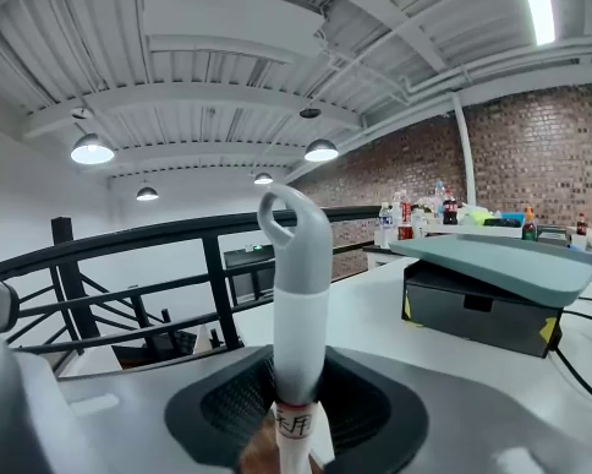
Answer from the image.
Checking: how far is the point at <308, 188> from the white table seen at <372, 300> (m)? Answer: 5.28 m
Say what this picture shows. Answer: It shows a gripper around an upright grey and white object with a looped top, in a room with a white table, a black railing and a brick wall.
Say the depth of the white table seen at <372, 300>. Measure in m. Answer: 0.32 m
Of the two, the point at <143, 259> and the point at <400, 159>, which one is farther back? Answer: The point at <143, 259>
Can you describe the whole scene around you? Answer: I'm in an indoor space with a white beamed ceiling, hanging dome lamps, a brick wall and a black railing. My gripper is around a grey and white stick-like object with a loop at its top. To the right is a white table with a black box on it, and bottles stand on a surface further back.
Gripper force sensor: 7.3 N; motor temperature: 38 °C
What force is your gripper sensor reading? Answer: 7.3 N
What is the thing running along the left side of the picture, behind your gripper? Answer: It is a black metal railing.
